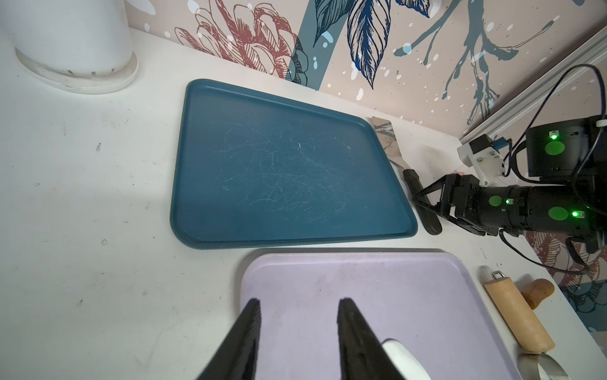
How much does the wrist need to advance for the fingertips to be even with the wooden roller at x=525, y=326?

13.7 cm

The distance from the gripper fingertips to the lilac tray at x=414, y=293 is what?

28.3 cm

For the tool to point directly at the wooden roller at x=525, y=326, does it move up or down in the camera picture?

down

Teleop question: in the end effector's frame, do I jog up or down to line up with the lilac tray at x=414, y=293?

down

